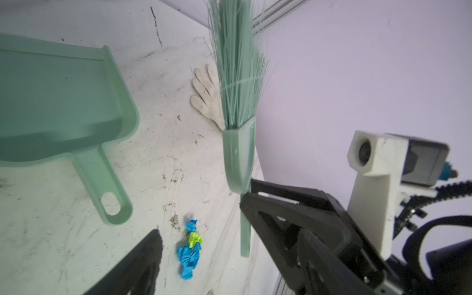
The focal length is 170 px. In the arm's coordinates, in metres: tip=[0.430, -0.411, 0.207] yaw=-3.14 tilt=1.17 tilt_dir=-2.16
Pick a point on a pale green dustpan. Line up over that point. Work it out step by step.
Pale green dustpan: pixel (58, 102)
Where the gripper would land: (104, 232)
Offset right in the image ≈ -0.078 m
Offset up in the image ≈ 0.123 m
Image right, in the arm's axes = (cos(yaw), sin(yaw)) = (cos(-3.14), sin(-3.14)) = (-1.000, -0.002)
Image up, in the arm's axes = (-sin(yaw), cos(yaw)) = (0.002, -1.000)
Move = offset right · image right + offset up · image up = -0.078 · (-1.000, -0.002) + 0.123 · (0.002, -1.000) = (0.078, -0.123) m
Goal = tip + move = (0.430, -0.411) + (0.078, -0.123) = (0.508, -0.534) m
Distance to move = √(0.078² + (-0.123)²) = 0.146 m
Lined up to begin with (within 0.02 m)? 0.146 ≥ 0.02, so no
